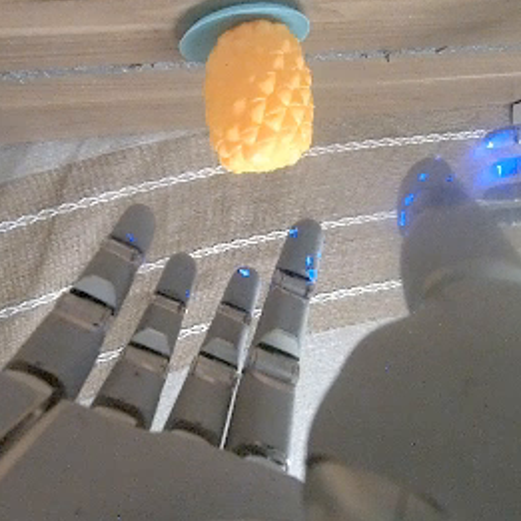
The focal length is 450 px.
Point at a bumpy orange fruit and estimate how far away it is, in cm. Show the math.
Pixel: (260, 106)
Edge pixels: (206, 100), (310, 91)
Span in pixels = sqrt((310 - 206)^2 + (100 - 91)^2) = 104 px
Actual span ≈ 7.4 cm
Depth = focal length * actual span / span in pixels = 450 * 7.4 / 104 = 32.0 cm
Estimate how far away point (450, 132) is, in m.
0.734
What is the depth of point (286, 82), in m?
0.308
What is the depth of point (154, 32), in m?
0.325
